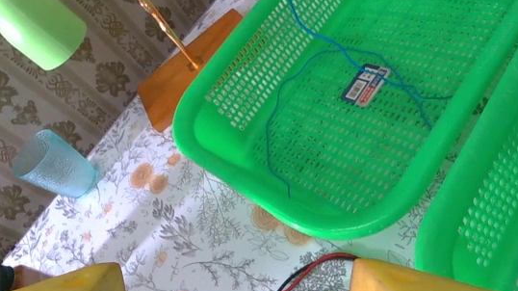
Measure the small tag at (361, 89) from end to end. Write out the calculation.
Real size ≈ 5.1 cm
Endpoints: (353, 102), (378, 66)
Size in pixels = √((378 − 353)² + (102 − 66)²) = 44 px
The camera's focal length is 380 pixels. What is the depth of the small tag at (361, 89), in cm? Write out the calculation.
Distance from the camera = focal length × real size / size in pixels = 380 × 5.1 / 44 = 44.0 cm
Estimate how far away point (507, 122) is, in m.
0.245
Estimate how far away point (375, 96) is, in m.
0.406
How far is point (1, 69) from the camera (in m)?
0.574
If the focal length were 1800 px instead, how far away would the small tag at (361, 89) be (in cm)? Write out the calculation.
Distance from the camera = focal length × real size / size in pixels = 1800 × 5.1 / 44 = 208.6 cm
